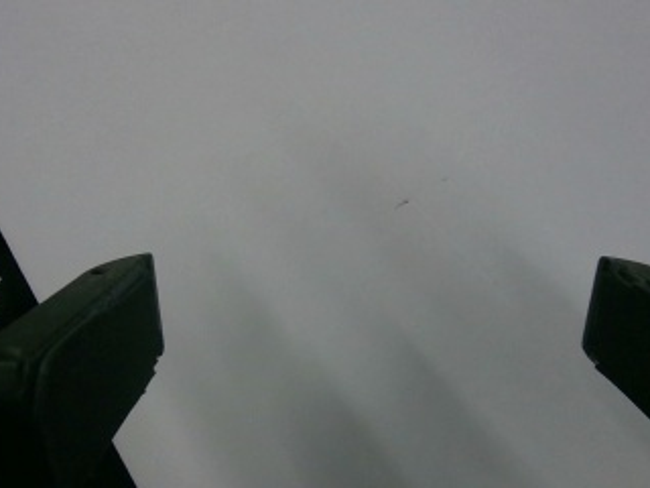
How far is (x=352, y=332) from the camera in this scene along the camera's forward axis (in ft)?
0.469

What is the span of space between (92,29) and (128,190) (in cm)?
9.5

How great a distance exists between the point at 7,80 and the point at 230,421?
180 mm

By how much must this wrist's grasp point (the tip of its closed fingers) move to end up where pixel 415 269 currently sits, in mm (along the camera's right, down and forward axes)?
(20, 2, 39)

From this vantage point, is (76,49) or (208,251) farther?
(76,49)

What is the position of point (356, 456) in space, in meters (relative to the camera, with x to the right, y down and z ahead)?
(0.009, 0.062, 0.128)

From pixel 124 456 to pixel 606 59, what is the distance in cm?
23.7

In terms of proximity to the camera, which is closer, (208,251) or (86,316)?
(86,316)

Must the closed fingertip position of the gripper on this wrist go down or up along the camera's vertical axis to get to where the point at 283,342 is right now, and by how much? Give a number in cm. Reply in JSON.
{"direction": "down", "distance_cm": 2.5}

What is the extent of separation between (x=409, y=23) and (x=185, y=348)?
0.552 feet

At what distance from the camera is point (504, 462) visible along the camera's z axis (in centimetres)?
12.6

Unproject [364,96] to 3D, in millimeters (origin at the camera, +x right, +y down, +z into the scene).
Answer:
(17, -61, 183)

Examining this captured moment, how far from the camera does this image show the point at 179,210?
0.540 ft

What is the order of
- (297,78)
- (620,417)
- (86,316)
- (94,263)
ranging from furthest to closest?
(297,78) > (94,263) > (620,417) > (86,316)

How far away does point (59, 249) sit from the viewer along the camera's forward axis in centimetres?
16.0

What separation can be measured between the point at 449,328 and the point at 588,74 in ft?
0.425

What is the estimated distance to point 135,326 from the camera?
0.260 ft

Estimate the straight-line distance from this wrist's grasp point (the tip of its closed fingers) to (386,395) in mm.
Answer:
47

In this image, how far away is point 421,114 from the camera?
0.178 m

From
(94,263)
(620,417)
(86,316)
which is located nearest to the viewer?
(86,316)

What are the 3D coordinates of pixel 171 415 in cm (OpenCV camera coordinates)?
(-4.7, 5.2, 13.5)

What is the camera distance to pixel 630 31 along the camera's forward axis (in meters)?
0.194

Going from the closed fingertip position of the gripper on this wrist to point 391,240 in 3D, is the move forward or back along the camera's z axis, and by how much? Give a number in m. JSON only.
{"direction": "forward", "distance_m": 0.043}

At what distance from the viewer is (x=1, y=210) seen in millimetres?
168

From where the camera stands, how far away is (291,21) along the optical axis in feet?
0.669

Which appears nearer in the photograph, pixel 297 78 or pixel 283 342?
pixel 283 342

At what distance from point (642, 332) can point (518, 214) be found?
86 millimetres
